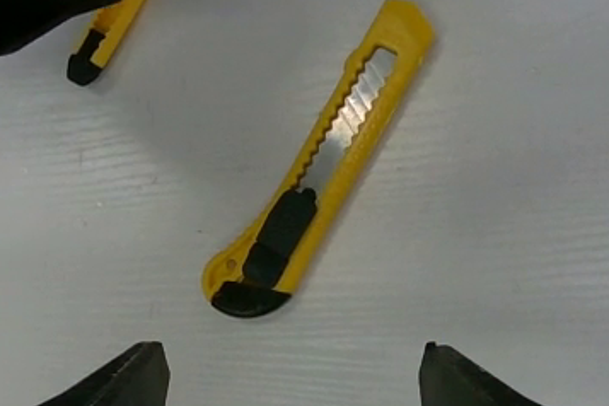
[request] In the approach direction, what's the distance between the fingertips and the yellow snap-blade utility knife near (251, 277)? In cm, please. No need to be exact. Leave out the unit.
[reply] 7
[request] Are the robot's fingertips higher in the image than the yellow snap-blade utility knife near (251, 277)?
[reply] no
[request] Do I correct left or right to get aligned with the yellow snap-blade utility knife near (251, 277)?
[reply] left
